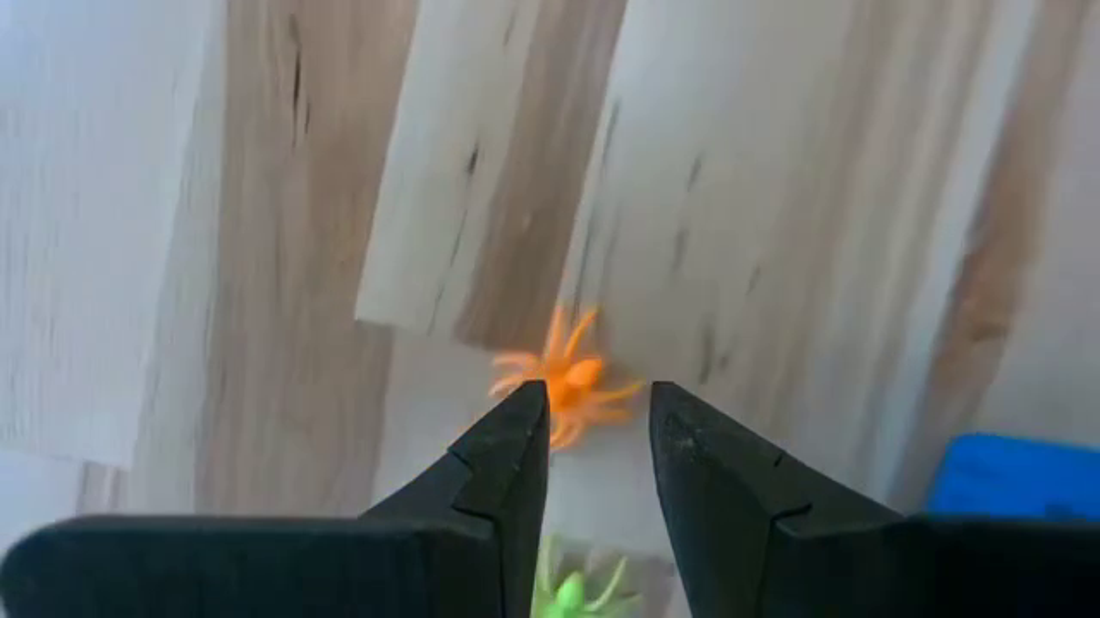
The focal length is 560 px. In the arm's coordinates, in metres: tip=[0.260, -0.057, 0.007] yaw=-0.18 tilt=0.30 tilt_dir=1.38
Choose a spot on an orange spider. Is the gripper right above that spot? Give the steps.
Orange spider: at (564, 373)
Where the gripper would land: (598, 393)
Error right in the image ≈ -0.008 m
Error up in the image ≈ 0.005 m
Image right, in the arm's axes = (cos(yaw), sin(yaw)) = (cos(-0.18), sin(-0.18)) = (0.984, -0.179)
Image up, in the arm's axes = (-sin(yaw), cos(yaw)) = (0.179, 0.984)
Move = error right × image right + error up × image up = -0.008 × (0.984, -0.179) + 0.005 × (0.179, 0.984) = (-0.007, 0.006) m
Goal = tip + move = (0.260, -0.057) + (-0.007, 0.006) = (0.253, -0.051) m
Length of the move = √((-0.007)² + 0.006²) = 0.009 m
Lined up (within 0.02 m)? 0.009 < 0.02, so yes
